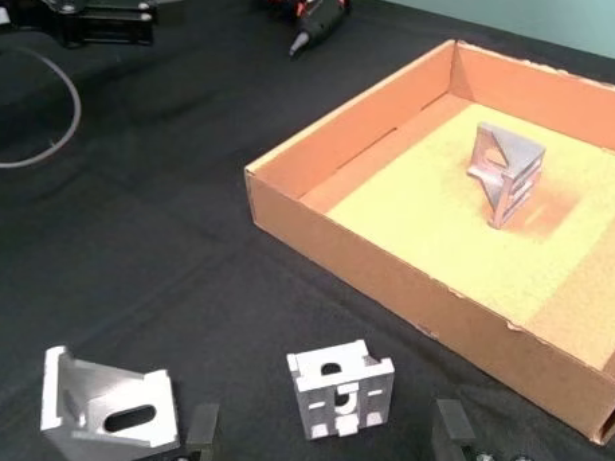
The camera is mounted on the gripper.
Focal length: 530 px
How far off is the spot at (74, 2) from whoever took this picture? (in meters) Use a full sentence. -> Measured from the camera, the spot at (74, 2) is 0.290 m away.
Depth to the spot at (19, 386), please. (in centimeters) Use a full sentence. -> In camera coordinates, the spot at (19, 386) has a depth of 23.3 cm.
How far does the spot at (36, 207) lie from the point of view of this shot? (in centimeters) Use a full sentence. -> The depth of the spot at (36, 207) is 32.5 cm.
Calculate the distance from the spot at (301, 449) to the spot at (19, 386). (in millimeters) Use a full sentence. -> The segment joining the spot at (301, 449) and the spot at (19, 386) has a length of 132 mm.
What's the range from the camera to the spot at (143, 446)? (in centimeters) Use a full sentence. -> In this image, the depth of the spot at (143, 446) is roughly 20.0 cm.
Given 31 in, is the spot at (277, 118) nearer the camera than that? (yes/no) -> Yes.
